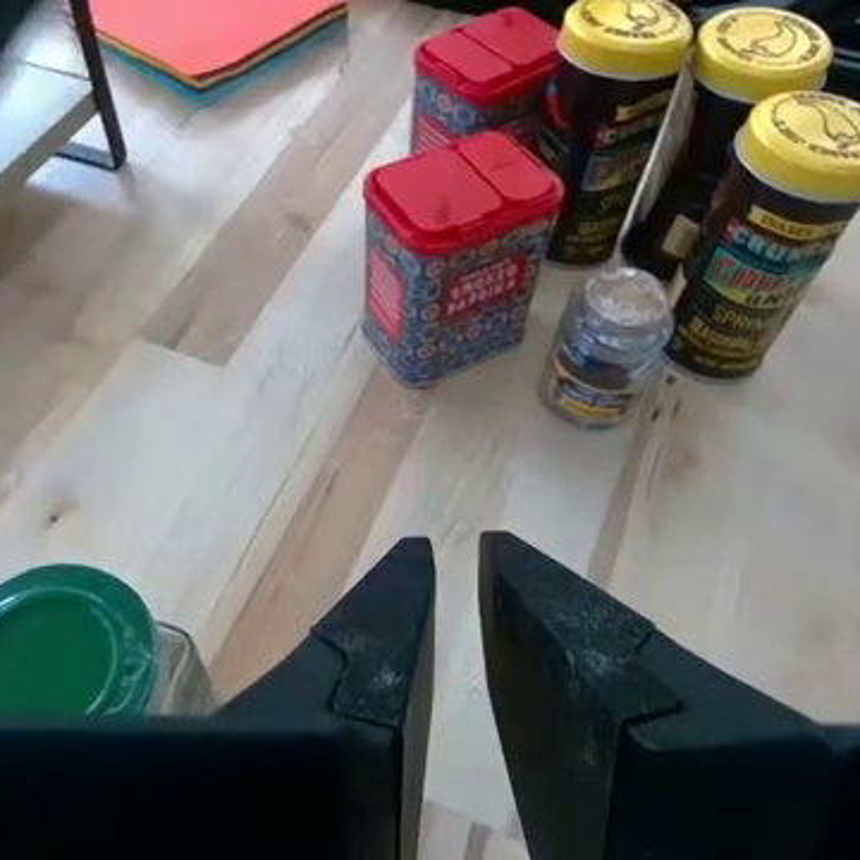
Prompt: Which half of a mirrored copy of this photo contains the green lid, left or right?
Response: right

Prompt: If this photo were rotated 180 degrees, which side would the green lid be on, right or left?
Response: right

